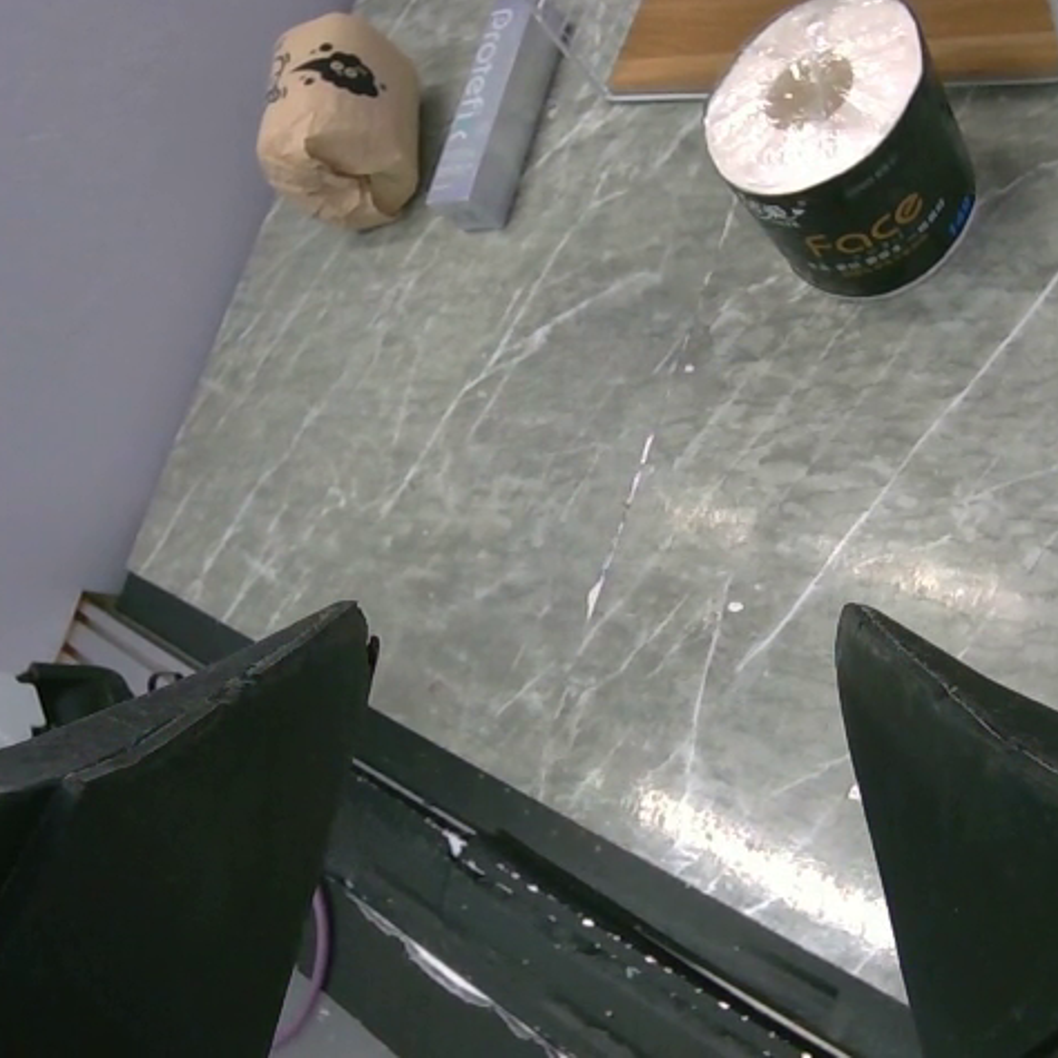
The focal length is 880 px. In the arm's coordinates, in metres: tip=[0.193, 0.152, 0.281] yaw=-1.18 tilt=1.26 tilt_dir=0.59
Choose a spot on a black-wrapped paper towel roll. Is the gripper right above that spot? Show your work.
Black-wrapped paper towel roll: at (829, 126)
Where the gripper would land: (981, 739)
Offset right in the picture ≈ -0.007 m
Offset up in the picture ≈ 0.244 m
Picture right, in the arm's axes = (cos(yaw), sin(yaw)) = (cos(-1.18), sin(-1.18)) = (0.381, -0.925)
Picture up, in the arm's axes = (-sin(yaw), cos(yaw)) = (0.925, 0.381)
Move = offset right * picture right + offset up * picture up = -0.007 * (0.381, -0.925) + 0.244 * (0.925, 0.381) = (0.223, 0.099) m
Target = tip + move = (0.193, 0.152) + (0.223, 0.099) = (0.416, 0.251) m
Distance to move = sqrt(0.223^2 + 0.099^2) = 0.244 m
Lined up (within 0.02 m)? 0.244 >= 0.02, so no
